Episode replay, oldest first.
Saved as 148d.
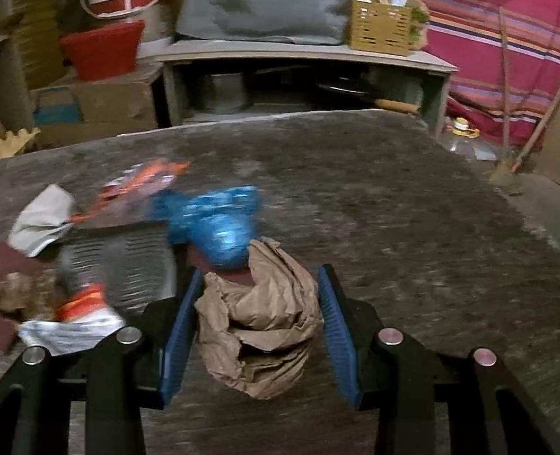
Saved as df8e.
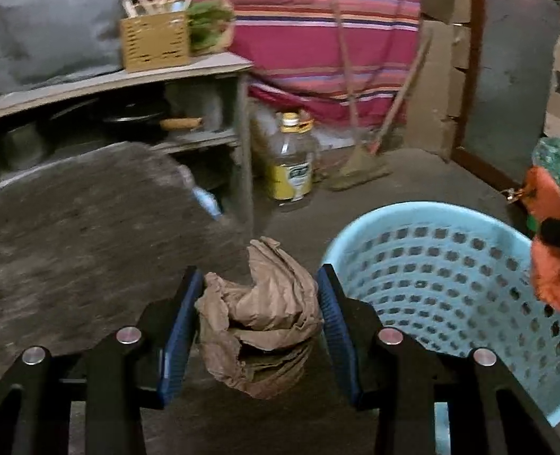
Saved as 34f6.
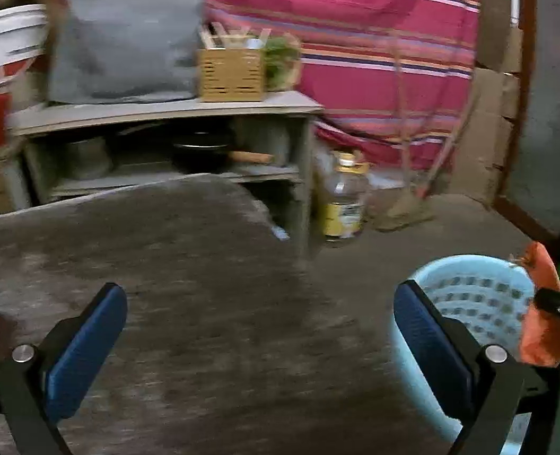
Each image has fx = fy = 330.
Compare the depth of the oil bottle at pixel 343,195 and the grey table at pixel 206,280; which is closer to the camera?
The grey table.
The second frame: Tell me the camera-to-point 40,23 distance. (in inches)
19.4 inches.
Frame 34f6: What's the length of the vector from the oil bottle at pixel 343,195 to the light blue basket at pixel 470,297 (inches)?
31.3 inches.
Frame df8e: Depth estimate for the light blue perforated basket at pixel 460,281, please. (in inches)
13.2 inches.
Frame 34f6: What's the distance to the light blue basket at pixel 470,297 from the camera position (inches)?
14.0 inches.
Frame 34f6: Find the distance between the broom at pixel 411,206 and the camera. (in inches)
52.9 inches.
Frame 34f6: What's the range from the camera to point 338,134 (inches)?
49.8 inches.
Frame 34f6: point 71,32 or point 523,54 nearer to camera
Point 71,32.
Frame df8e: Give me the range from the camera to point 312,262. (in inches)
38.3 inches.
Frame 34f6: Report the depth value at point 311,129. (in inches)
31.2 inches.
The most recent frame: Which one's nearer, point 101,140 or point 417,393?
Point 417,393.
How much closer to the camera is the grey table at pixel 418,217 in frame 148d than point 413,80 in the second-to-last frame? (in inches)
43.9 inches.
